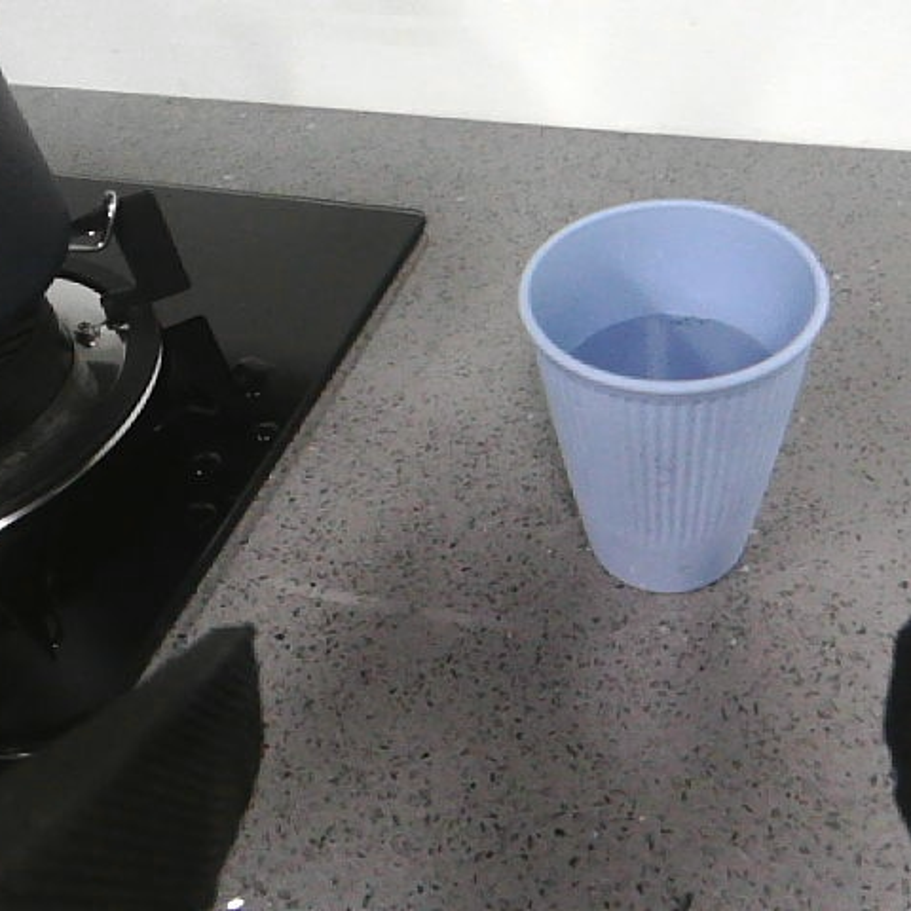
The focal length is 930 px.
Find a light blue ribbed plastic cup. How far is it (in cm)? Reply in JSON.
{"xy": [674, 314], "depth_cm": 28.5}
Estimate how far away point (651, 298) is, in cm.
28.4
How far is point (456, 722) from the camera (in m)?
0.282
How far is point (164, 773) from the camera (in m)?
0.088
